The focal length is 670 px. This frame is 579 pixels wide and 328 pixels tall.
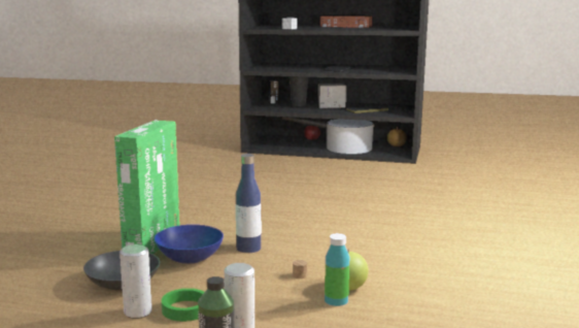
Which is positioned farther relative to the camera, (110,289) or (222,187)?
(222,187)

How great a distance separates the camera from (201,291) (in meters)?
1.335

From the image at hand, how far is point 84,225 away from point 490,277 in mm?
1018

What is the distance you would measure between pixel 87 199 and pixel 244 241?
24.95 inches

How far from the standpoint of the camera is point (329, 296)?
1336 mm

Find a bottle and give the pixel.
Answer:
[337,271]

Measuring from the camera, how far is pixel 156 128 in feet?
5.091

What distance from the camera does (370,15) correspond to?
254.5 centimetres

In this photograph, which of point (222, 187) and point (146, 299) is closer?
point (146, 299)

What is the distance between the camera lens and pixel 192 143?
104.68 inches

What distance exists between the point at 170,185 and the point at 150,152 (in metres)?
0.137

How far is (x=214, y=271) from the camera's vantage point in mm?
1484

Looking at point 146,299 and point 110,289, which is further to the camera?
point 110,289

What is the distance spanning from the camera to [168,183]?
1.620 m

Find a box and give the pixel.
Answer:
(146, 183)

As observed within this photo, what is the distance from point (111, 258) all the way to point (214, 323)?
446 mm

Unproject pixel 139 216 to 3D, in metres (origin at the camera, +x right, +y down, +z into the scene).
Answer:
(-0.339, 0.118, 1.502)

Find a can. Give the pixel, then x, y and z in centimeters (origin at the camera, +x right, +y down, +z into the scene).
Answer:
(135, 281), at (-28.9, 22.0, 124.6)

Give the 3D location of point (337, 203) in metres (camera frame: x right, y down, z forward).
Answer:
(0.137, 0.114, 1.951)

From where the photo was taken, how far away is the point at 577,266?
5.050 ft
